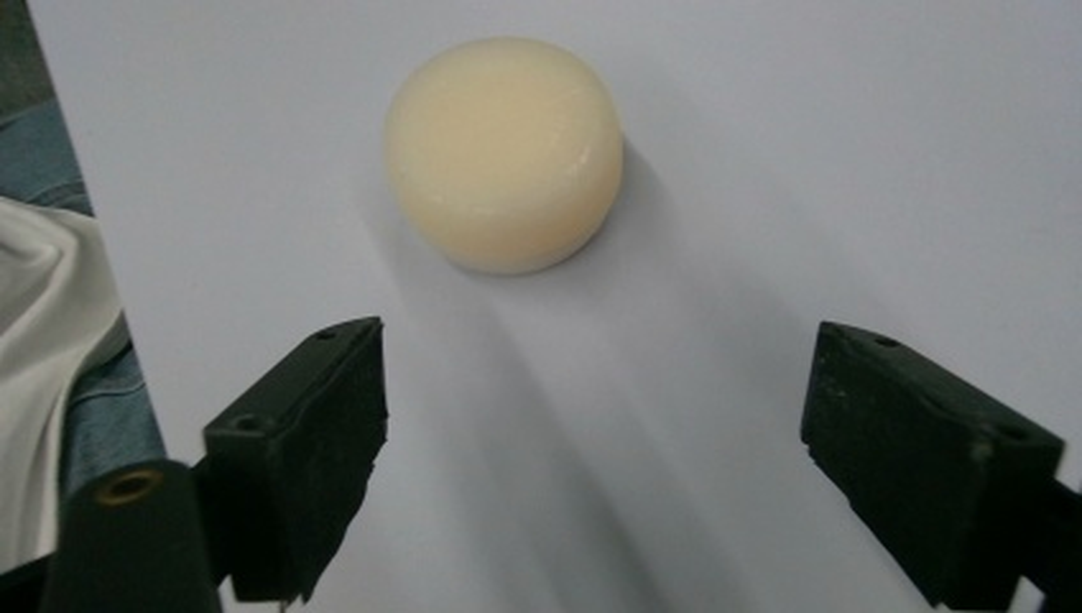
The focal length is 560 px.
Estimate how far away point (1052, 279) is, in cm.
15.4
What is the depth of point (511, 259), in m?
0.148
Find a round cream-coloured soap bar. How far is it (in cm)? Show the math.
Location: (506, 154)
Endpoints: (386, 155), (621, 155)
Apparent size = 621 - 386 = 235 px
Actual size: about 6.2 cm
Distance from the camera = focal length * actual size / apparent size = 560 * 6.2 / 235 = 14.8 cm
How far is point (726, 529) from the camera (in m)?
0.137
